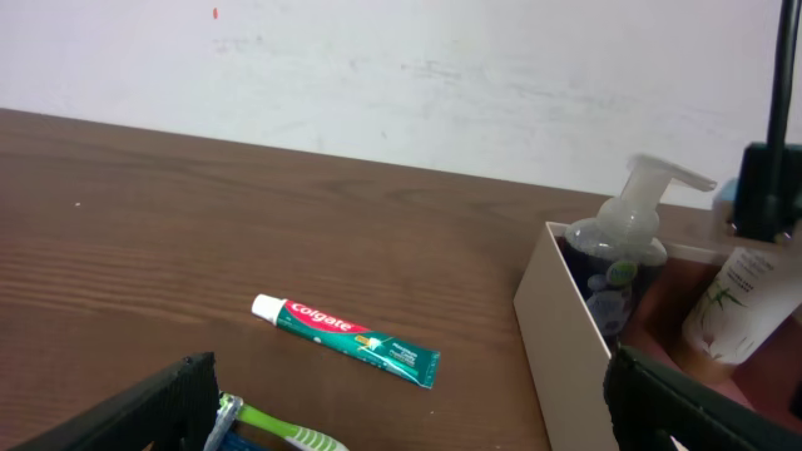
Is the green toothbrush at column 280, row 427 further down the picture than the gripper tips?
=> yes
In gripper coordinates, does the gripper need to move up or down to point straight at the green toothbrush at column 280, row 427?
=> down
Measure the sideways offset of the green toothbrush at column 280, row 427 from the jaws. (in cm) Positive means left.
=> 7.3
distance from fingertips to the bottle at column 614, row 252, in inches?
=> 9.7
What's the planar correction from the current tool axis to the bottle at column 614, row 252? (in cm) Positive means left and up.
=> -15.0, -7.2
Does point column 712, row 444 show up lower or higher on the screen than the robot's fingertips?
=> lower
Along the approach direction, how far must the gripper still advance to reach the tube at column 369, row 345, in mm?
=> 158
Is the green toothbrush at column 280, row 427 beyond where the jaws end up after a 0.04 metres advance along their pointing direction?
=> yes
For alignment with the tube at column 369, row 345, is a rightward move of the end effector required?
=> no
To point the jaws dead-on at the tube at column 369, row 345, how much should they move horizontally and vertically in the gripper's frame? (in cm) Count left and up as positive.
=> 2.5, -13.7
